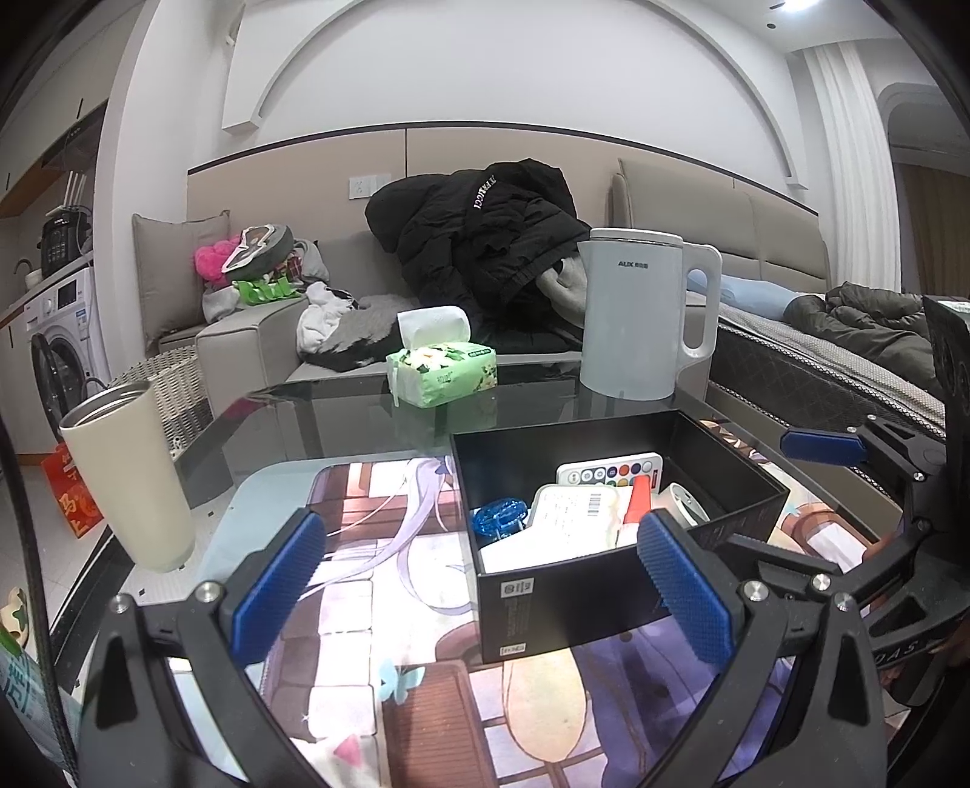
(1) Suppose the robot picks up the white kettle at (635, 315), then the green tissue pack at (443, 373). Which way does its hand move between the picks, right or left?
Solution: left
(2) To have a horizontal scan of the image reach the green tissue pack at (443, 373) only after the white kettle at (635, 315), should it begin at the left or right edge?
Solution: right
